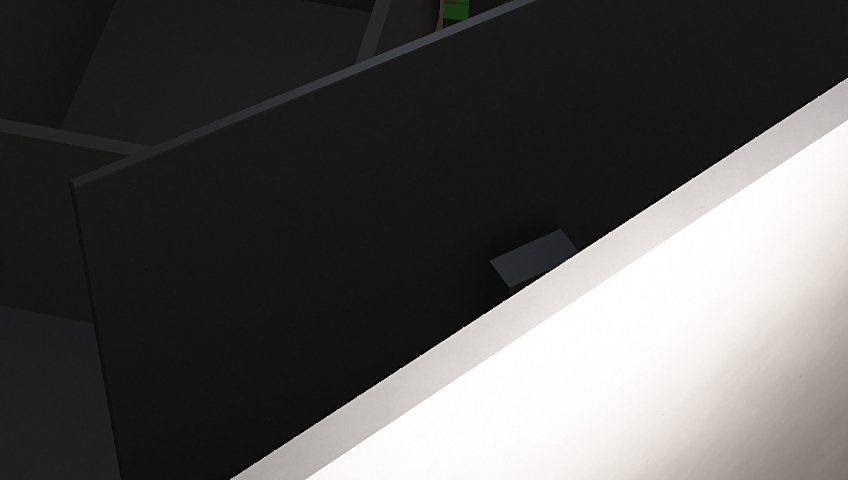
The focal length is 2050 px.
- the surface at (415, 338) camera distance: 1.35 m
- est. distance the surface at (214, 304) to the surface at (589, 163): 0.27 m
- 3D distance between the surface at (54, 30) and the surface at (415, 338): 0.51 m
